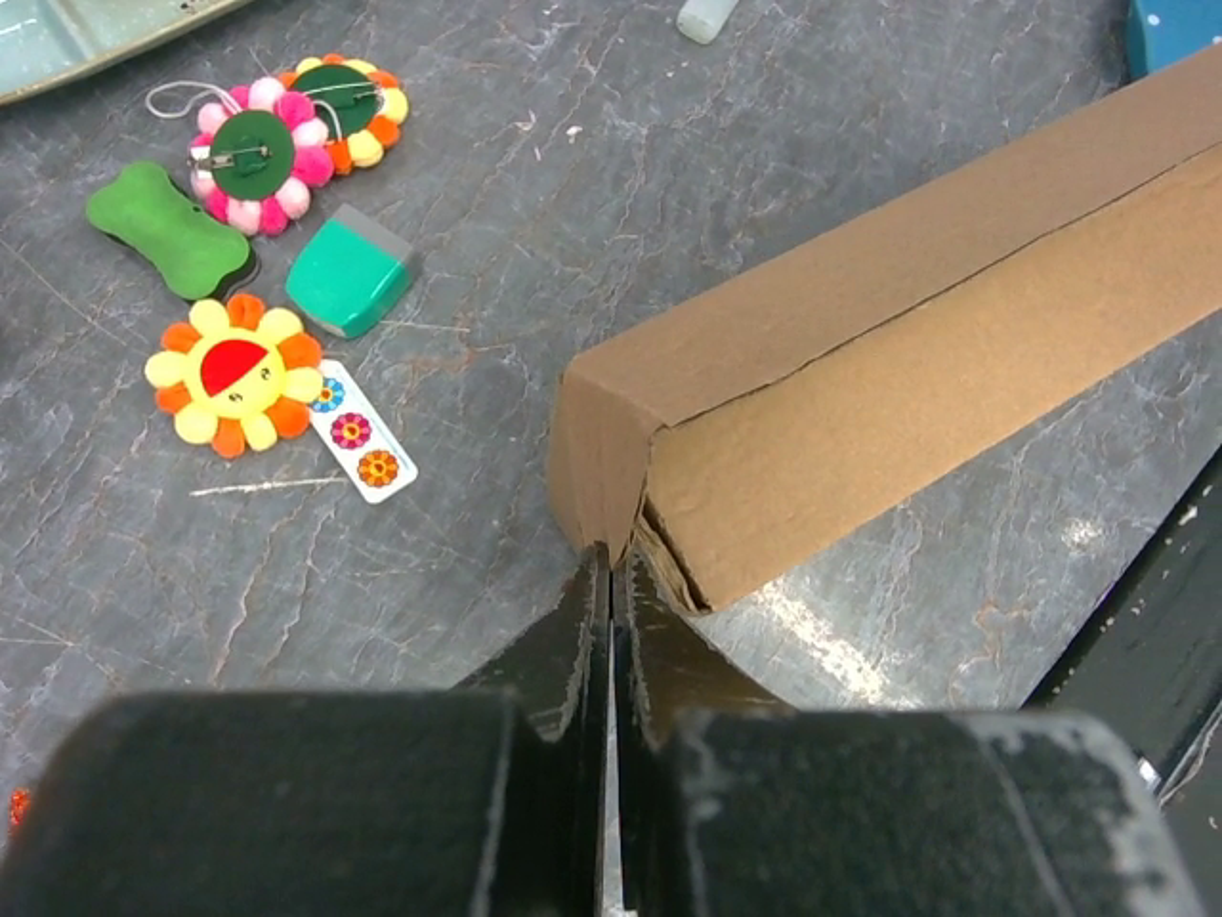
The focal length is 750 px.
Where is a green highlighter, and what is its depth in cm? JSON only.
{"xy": [350, 276], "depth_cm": 33.5}
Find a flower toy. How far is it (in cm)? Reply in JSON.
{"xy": [235, 373], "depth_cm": 31.9}
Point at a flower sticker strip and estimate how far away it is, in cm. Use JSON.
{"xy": [371, 457], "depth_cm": 33.6}
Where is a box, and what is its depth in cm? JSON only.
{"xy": [732, 434], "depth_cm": 16.5}
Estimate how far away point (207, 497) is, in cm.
32.7
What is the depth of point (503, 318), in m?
0.359
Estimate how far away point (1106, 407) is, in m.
0.380
